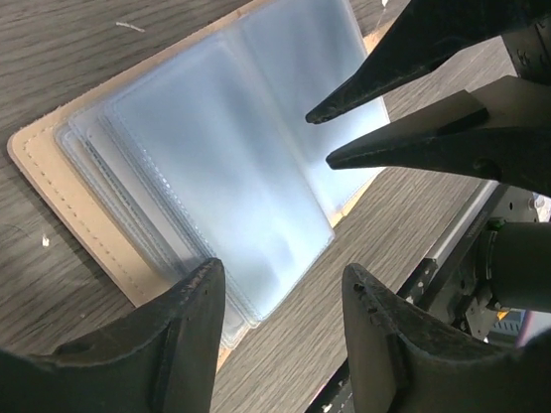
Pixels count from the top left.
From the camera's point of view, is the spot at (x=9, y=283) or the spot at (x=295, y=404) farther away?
The spot at (x=295, y=404) is further away.
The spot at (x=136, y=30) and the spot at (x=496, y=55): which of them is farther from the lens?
The more distant is the spot at (x=496, y=55).
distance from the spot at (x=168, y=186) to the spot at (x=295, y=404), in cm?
They're about 11.8cm apart.
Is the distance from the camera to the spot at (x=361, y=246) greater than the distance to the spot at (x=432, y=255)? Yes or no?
no
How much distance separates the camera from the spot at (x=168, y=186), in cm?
That's 14.2cm.
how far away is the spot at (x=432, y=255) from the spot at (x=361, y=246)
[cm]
Estimated: 7.6cm.
